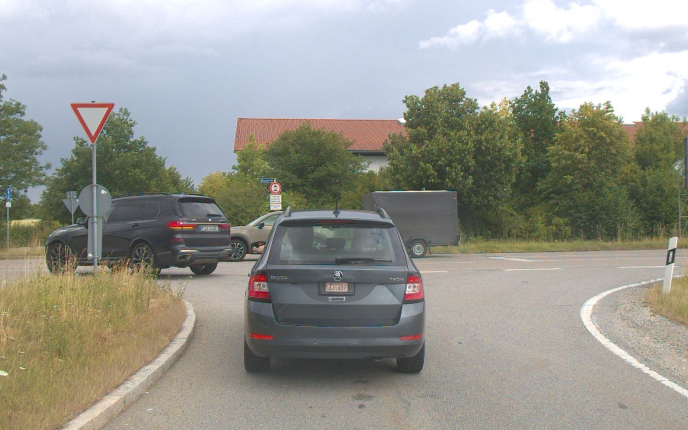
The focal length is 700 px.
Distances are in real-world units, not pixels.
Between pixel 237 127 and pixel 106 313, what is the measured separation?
52835 millimetres

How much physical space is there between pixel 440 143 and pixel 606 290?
77.0 ft

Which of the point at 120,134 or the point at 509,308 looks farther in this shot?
the point at 120,134

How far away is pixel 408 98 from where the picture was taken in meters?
37.8

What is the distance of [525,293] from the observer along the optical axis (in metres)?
12.1

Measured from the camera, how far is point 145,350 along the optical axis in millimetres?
6426

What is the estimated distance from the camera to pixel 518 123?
148 ft

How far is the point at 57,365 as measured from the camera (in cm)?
582

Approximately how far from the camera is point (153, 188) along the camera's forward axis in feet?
203

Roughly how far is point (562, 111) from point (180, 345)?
41717mm

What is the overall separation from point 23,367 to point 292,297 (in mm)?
2291

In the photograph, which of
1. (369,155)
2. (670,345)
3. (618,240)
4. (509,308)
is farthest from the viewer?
(369,155)

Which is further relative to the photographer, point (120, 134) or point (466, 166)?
point (120, 134)

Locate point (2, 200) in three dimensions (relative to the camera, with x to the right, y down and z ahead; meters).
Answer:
(-17.29, -0.71, 35.69)

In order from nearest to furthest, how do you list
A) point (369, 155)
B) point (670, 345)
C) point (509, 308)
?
1. point (670, 345)
2. point (509, 308)
3. point (369, 155)

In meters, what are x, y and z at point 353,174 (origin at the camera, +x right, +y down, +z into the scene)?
(0.61, -2.37, 42.91)

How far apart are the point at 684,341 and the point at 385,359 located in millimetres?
4290

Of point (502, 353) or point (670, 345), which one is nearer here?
point (502, 353)

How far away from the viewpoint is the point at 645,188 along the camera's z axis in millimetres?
37911

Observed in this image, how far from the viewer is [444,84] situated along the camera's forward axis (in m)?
37.7

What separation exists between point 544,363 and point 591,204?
3190 cm

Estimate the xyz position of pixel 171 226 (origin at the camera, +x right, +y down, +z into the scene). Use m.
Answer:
(-3.67, 0.22, 14.96)

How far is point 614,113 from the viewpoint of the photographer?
129ft
